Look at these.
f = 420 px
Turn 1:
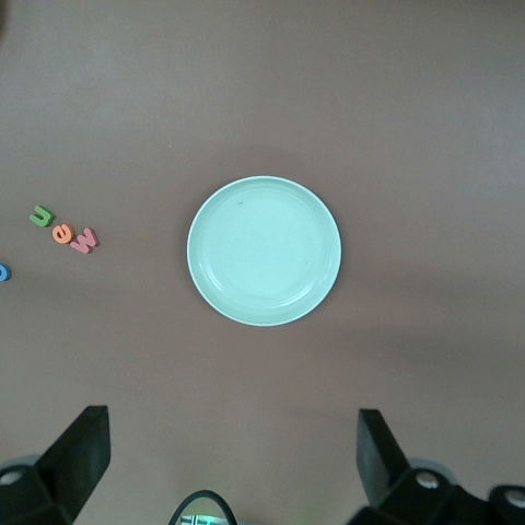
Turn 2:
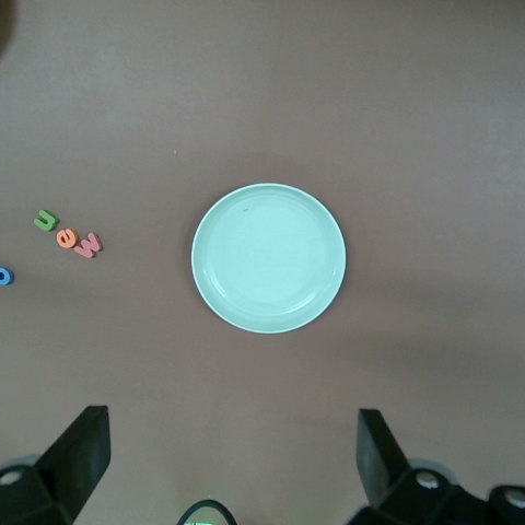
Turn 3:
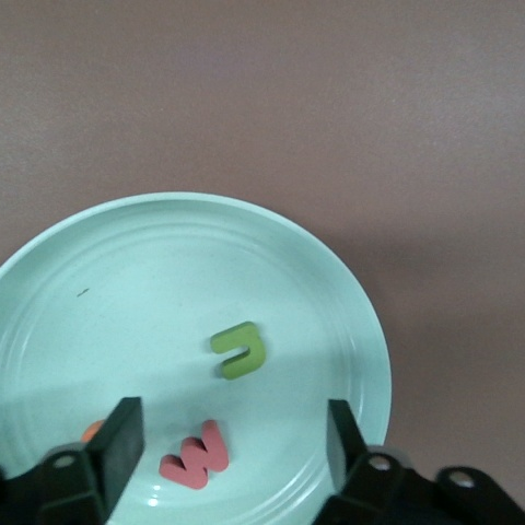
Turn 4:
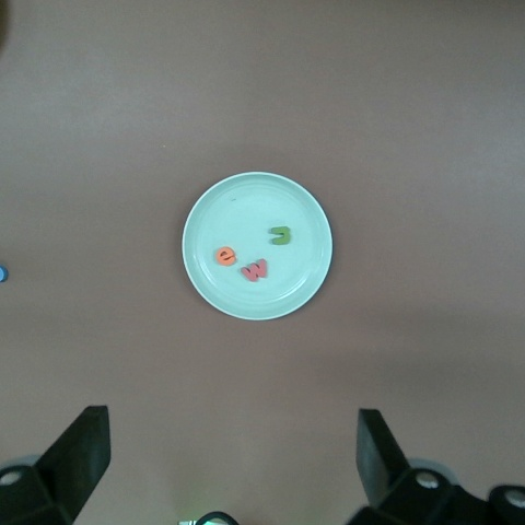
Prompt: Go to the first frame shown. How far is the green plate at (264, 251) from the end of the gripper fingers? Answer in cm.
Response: 41.1 centimeters

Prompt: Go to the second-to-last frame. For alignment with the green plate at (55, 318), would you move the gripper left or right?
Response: left

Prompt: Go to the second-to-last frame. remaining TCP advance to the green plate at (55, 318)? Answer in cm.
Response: 3.7 centimeters

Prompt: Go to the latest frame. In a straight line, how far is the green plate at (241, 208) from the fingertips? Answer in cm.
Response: 43.1 centimeters

